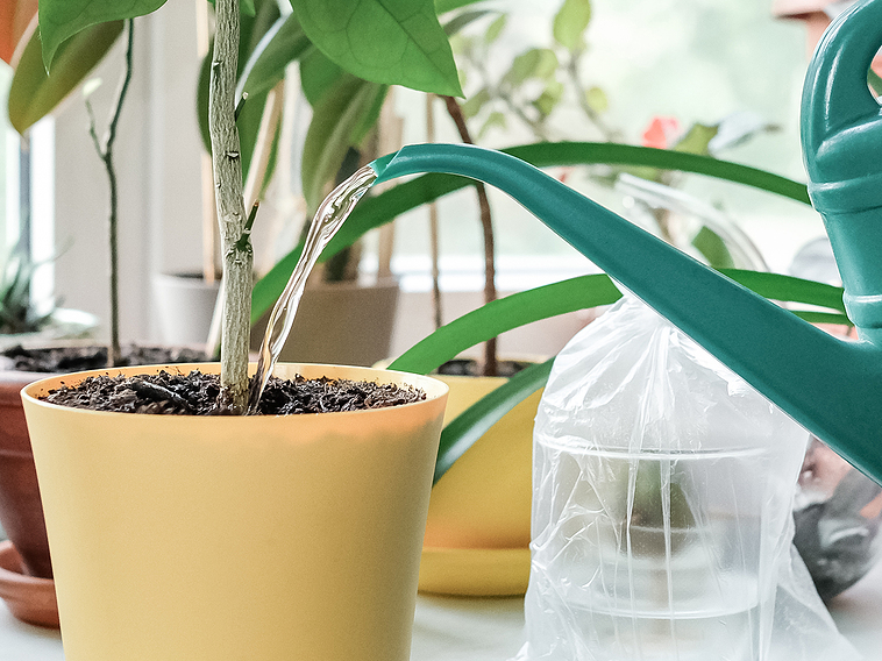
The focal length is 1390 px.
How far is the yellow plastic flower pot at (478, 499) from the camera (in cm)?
69.1
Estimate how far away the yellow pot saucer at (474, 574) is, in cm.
69.5
